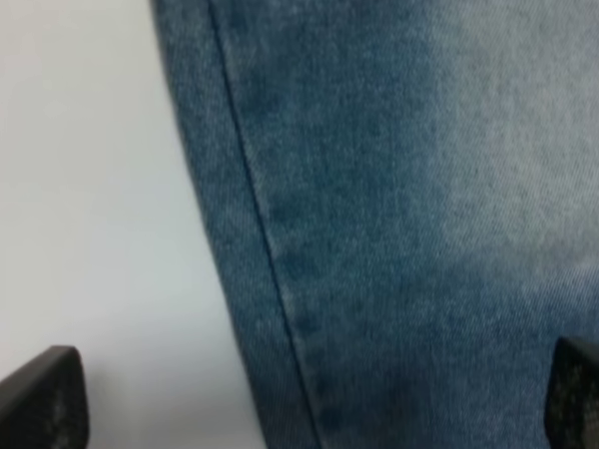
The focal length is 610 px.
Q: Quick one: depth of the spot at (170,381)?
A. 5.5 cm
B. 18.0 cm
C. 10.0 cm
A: B
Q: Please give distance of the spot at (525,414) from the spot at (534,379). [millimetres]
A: 14 mm
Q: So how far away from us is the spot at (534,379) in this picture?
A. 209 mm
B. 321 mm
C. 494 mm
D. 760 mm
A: A
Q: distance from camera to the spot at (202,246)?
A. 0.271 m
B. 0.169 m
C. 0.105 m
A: B
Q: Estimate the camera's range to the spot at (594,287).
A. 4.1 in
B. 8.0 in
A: B
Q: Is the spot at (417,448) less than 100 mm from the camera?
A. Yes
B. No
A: B
